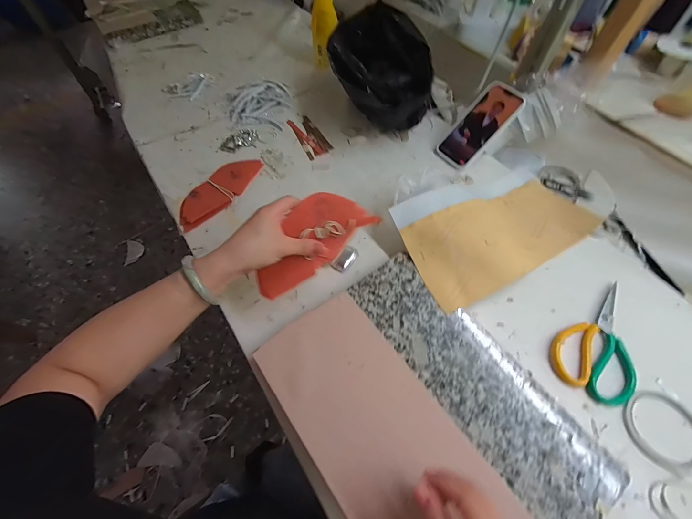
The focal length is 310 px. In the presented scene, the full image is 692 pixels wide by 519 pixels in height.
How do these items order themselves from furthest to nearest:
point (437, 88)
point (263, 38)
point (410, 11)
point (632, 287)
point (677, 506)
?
point (263, 38), point (410, 11), point (437, 88), point (632, 287), point (677, 506)

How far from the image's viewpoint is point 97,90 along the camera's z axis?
2026mm

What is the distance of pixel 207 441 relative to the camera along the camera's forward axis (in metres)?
0.986

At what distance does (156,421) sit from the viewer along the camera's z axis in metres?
1.018

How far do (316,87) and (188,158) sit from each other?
0.370 m

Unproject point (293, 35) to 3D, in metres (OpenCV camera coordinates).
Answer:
(-0.161, -0.685, 0.936)

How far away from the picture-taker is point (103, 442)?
38.91 inches

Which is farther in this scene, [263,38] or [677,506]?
[263,38]

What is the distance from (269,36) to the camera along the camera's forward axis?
93.9 centimetres

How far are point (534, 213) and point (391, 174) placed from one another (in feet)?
0.907

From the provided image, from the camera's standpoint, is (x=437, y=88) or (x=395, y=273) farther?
(x=437, y=88)

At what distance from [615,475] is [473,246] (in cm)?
31.7

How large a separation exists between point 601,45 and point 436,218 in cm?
45.4

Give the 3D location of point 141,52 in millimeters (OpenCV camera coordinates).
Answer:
(-570, -575, 852)

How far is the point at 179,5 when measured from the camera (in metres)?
1.001

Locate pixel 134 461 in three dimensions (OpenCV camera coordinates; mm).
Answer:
(-667, 639, 968)

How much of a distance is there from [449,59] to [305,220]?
2.168 feet

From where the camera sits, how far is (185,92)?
2.542 feet

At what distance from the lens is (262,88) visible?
0.732m

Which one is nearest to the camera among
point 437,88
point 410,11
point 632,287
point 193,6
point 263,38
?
point 632,287

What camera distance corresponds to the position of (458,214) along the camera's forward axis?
50.2 cm

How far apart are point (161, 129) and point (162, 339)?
556 mm

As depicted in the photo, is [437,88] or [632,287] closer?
[632,287]
